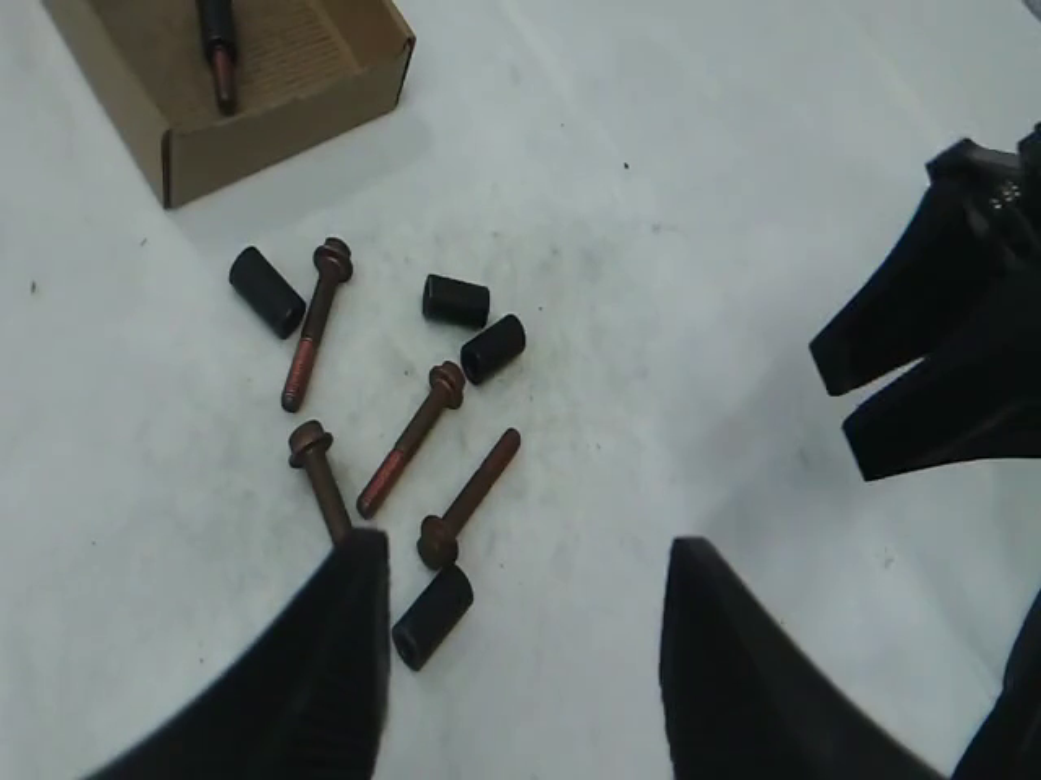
What's the end-to-end length of the sleeve at (431, 615) (inches)? Number only.
1.3

What is the depth value of the sleeve at (431, 615) (inches)? Number only.
11.0

From this photo, how wide is the sleeve at (431, 615) (inches)? Number only.
0.6

